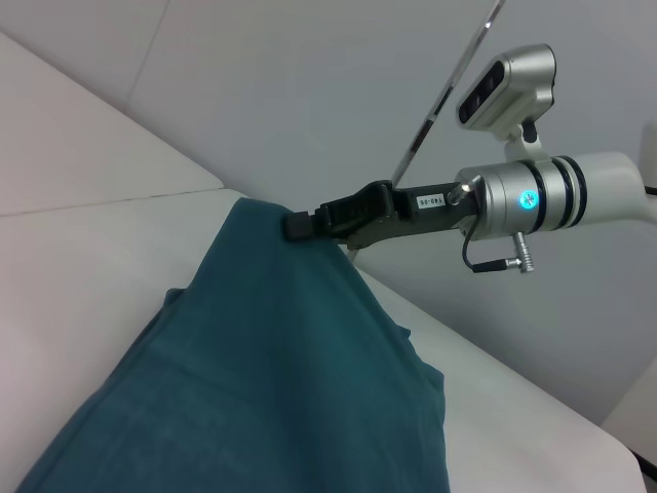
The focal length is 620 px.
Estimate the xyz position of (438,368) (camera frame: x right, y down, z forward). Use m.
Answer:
(0.121, 0.121, 0.648)

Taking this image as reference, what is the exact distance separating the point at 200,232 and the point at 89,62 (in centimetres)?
40.6

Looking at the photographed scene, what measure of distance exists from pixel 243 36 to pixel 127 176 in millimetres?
261

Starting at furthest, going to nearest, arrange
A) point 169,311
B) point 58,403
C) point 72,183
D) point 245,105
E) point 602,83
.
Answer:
point 245,105
point 602,83
point 72,183
point 169,311
point 58,403

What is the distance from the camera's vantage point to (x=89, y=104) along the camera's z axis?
85.1cm

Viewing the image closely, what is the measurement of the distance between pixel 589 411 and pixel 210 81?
2.122ft

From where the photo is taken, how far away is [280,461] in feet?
1.260

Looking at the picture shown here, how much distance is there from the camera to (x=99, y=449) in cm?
32.5

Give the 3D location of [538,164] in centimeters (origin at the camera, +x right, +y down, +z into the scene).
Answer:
(15.8, -6.3, 46.0)

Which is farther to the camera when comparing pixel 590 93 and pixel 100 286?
pixel 590 93

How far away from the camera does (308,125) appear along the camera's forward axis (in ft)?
2.669

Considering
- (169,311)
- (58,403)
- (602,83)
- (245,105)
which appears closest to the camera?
(58,403)

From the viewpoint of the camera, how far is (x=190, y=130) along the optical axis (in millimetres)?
868

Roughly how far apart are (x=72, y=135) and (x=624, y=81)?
2.029 feet

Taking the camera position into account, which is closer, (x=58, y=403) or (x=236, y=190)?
(x=58, y=403)

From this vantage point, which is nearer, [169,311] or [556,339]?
[169,311]

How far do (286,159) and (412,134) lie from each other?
0.169m

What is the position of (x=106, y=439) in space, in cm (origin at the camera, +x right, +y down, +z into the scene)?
(-11.4, 10.0, 33.3)

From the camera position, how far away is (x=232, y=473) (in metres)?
0.357

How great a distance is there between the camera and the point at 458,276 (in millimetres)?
786

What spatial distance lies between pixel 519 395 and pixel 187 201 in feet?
1.410

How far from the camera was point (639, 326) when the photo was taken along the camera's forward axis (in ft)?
2.423

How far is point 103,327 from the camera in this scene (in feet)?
1.397
